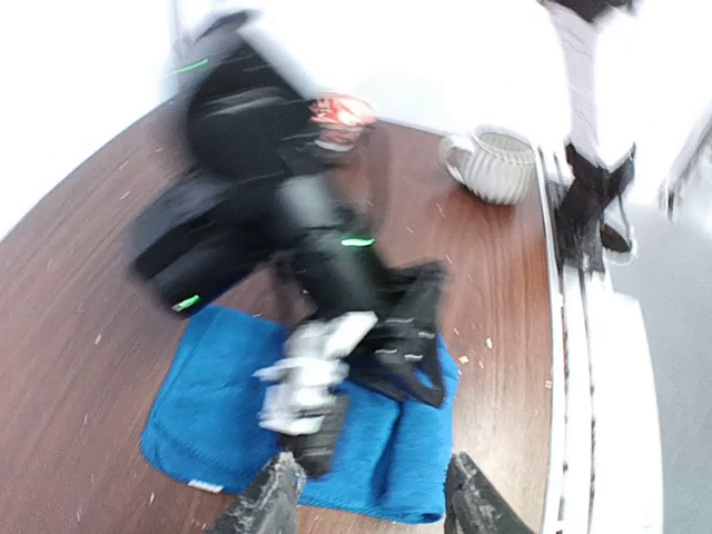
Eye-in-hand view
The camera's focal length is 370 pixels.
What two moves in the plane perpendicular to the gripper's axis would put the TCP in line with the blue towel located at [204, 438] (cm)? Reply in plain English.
Go 12.1 centimeters left and 12.1 centimeters down.
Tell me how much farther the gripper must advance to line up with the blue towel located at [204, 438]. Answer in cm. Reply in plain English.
Close to 10.7 centimeters.
